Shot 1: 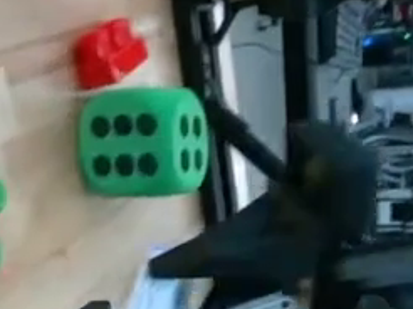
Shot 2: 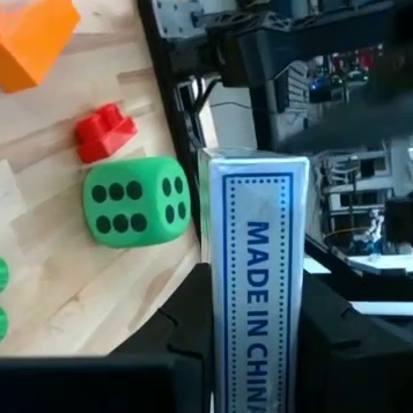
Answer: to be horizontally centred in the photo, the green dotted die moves right.
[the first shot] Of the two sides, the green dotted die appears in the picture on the left.
